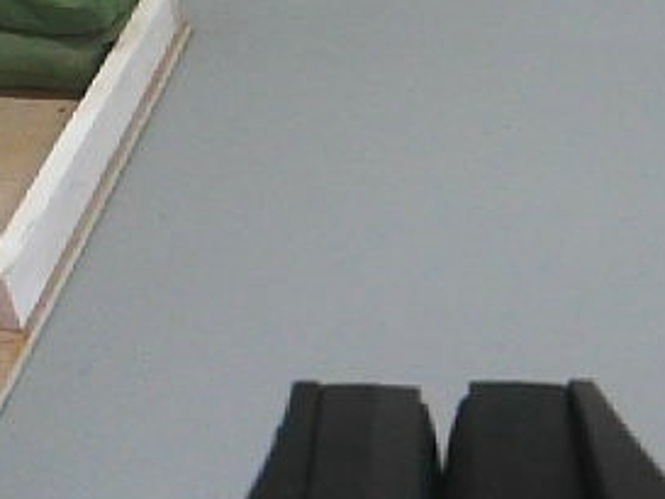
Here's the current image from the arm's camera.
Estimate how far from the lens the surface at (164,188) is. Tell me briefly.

Maybe 1.60 metres.

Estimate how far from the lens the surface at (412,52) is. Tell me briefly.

Maybe 1.81 metres.

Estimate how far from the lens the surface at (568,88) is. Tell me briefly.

Maybe 1.70 metres.

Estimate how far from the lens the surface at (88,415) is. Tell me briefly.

Maybe 1.32 metres.

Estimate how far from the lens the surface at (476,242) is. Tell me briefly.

Maybe 1.48 metres.

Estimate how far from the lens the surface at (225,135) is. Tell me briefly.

Maybe 1.68 metres.

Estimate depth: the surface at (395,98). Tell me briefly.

Roughly 1.72 metres.

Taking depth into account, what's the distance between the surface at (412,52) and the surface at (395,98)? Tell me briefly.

Roughly 0.13 metres.

